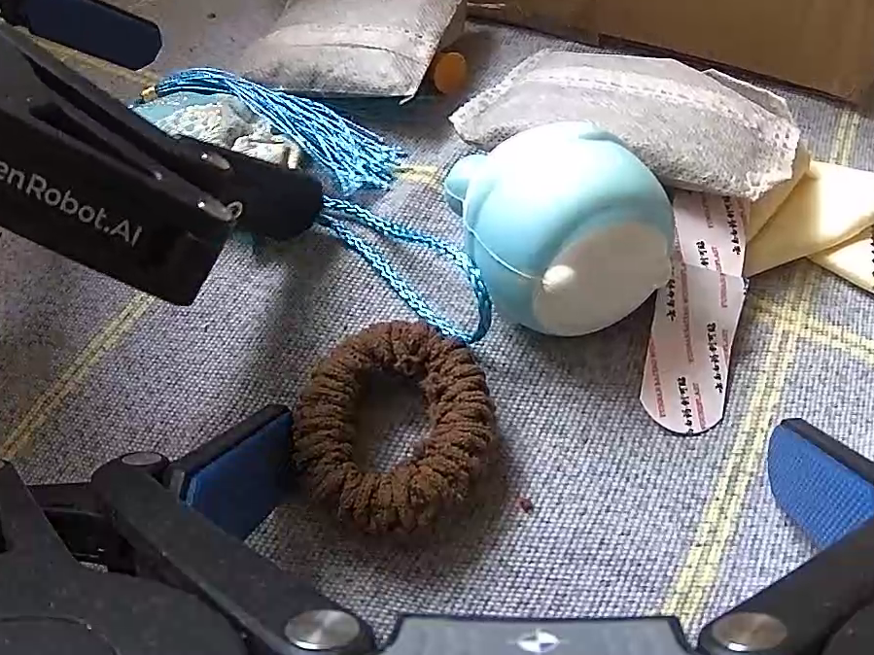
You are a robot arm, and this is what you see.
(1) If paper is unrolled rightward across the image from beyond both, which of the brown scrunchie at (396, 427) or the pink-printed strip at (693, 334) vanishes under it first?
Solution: the brown scrunchie
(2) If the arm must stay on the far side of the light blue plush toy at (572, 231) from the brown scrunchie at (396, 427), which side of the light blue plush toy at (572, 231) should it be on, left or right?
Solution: right
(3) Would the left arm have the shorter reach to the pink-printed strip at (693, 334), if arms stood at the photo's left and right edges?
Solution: no
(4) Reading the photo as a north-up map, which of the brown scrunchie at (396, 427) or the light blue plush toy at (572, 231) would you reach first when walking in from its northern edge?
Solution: the light blue plush toy
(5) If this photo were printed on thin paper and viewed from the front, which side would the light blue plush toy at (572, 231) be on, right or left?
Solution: right
